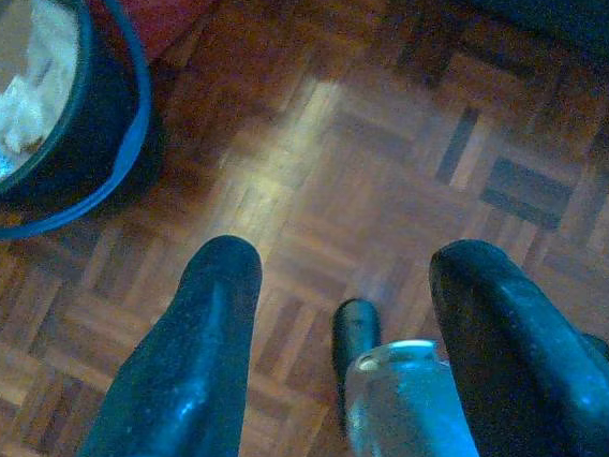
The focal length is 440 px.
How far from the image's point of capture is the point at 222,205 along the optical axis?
25.90 inches

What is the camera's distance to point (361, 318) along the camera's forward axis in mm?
604

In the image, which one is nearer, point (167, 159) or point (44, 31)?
point (44, 31)

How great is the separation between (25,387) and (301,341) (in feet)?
1.41

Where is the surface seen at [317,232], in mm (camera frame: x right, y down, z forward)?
(19, 6, 648)

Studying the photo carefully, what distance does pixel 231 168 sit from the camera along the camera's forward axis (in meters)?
0.66

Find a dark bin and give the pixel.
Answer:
(86, 141)

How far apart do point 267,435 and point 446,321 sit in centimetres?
60.9

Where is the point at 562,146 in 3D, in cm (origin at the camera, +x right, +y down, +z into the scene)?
(39.1, -12.4, 63.8)

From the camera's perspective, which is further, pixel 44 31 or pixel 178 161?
pixel 178 161

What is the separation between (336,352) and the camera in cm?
60.0

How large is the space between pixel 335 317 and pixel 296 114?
1.029 ft

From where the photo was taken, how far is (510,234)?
2.089 feet

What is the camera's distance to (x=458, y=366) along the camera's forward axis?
8.8 centimetres

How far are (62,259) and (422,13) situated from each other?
675 millimetres

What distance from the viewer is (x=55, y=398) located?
0.65m

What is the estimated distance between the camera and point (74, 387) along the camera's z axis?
0.65m
